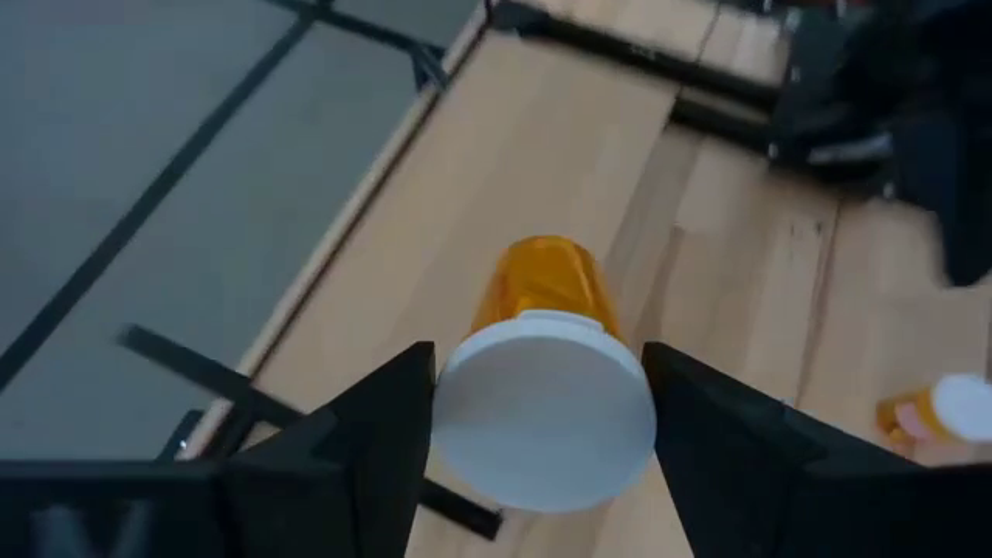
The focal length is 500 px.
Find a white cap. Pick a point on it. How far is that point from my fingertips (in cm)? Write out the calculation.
Where the fingertips would meet: at (545, 372), depth ~ 11.0 cm
White cap: at (546, 417), depth ~ 9.5 cm
Forward = object depth - fingertip depth = 9.5 - 11.0 = -1.5 cm
Right of the fingertips ~ -0.1 cm
Down from the fingertips ~ 0.6 cm
Straight-line distance = sqrt(forward**2 + right**2 + down**2) = sqrt((-1.5)**2 + (-0.1)**2 + 0.6**2) = 1.6 cm
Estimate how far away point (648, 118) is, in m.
0.460
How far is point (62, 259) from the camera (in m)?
1.368
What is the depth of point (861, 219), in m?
0.472
